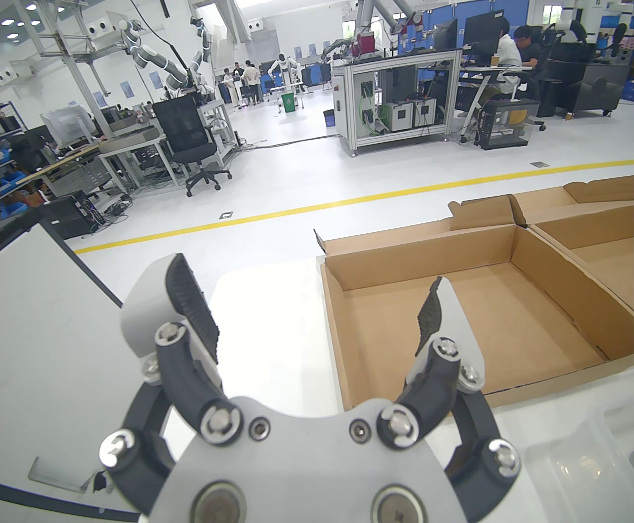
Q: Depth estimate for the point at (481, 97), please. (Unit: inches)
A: roughly 101.3 inches
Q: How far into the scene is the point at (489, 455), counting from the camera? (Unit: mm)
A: roughly 60 millimetres
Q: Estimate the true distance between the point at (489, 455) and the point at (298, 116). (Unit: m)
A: roughly 5.809 metres
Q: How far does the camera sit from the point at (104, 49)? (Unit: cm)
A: roughly 310.8 centimetres
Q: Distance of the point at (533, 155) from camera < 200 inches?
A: yep
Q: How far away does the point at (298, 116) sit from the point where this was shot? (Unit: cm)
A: roughly 491.5 centimetres
